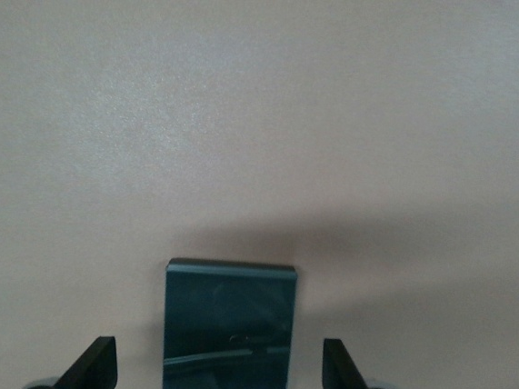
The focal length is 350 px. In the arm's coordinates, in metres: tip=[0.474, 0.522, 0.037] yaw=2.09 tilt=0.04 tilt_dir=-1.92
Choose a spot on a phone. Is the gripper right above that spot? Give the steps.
Phone: pixel (229, 333)
Spot straight below the gripper: (227, 323)
Error right in the image ~ 0.001 m
Error up in the image ~ -0.005 m
Image right, in the arm's axes = (cos(yaw), sin(yaw)) = (cos(2.09), sin(2.09)) = (-0.496, 0.868)
Image up, in the arm's axes = (-sin(yaw), cos(yaw)) = (-0.868, -0.496)
Move = error right * image right + error up * image up = 0.001 * (-0.496, 0.868) + (-0.005) * (-0.868, -0.496) = (0.004, 0.003) m
New position = tip + move = (0.474, 0.522) + (0.004, 0.003) = (0.478, 0.525) m
Length of the move = sqrt(0.004**2 + 0.003**2) = 0.005 m
Lined up (within 0.02 m)? 0.005 < 0.02, so yes
